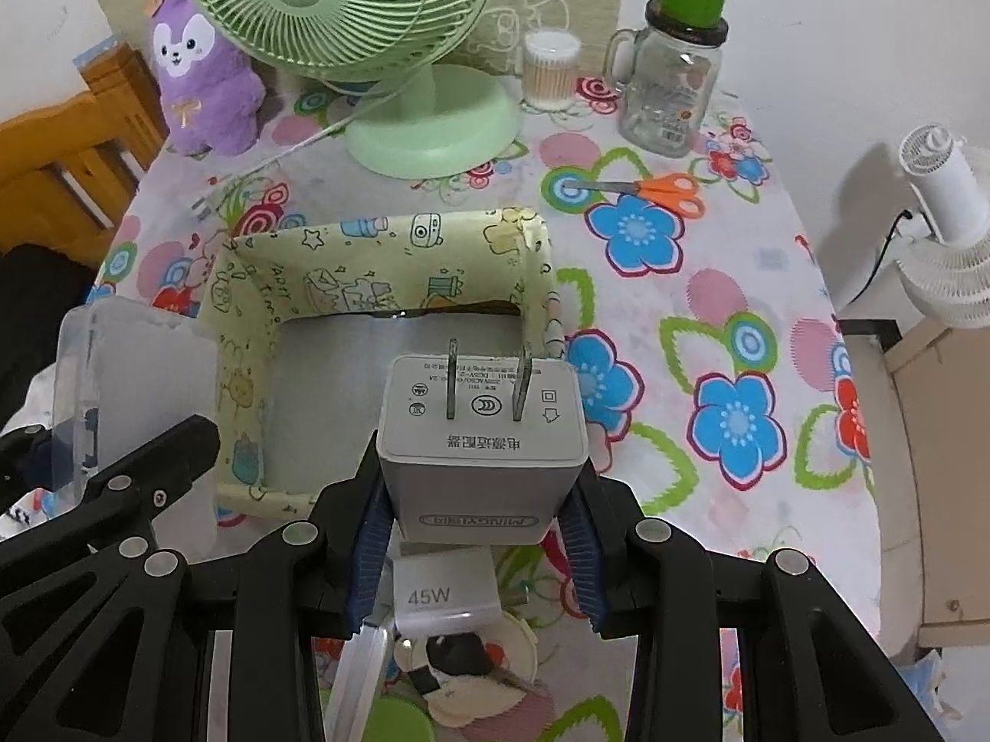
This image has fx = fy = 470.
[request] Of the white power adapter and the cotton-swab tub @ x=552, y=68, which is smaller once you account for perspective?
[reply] the white power adapter
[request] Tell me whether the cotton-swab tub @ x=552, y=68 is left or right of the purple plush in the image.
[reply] right
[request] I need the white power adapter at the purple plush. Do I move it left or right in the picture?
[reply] left
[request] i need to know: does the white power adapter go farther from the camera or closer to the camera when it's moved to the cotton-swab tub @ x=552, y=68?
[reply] farther
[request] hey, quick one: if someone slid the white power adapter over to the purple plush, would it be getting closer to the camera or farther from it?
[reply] farther
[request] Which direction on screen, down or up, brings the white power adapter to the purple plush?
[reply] up
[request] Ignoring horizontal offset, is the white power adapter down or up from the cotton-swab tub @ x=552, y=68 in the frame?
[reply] down
